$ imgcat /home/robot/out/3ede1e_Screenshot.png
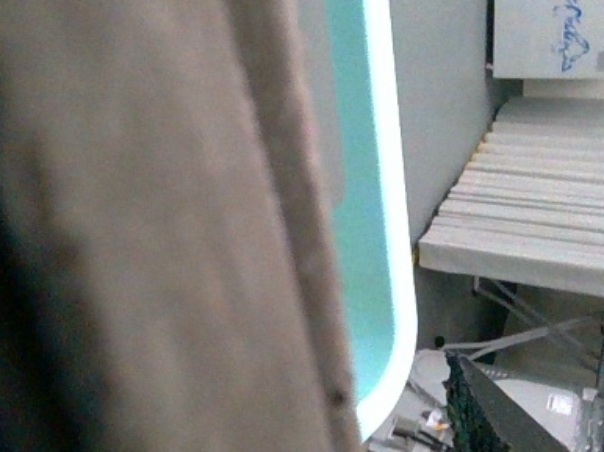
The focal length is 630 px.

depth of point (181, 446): 8.3 centimetres
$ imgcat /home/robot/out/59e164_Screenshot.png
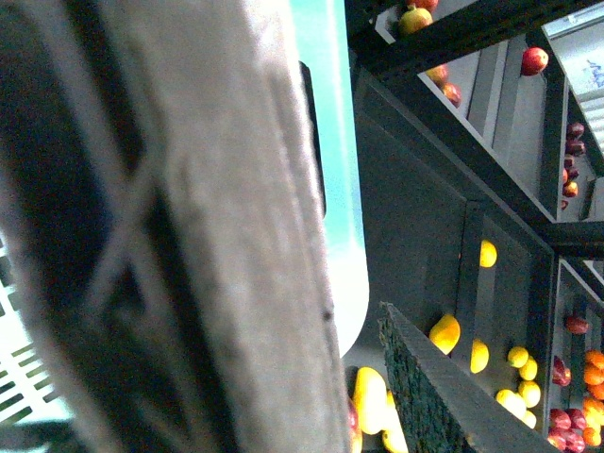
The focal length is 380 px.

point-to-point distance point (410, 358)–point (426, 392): 0.8 centimetres
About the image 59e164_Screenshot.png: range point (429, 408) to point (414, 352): 1.1 centimetres
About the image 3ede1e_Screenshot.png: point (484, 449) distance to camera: 8.5 centimetres
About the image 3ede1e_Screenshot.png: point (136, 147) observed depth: 8.0 centimetres
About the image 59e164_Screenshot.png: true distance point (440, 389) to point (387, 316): 2.8 centimetres
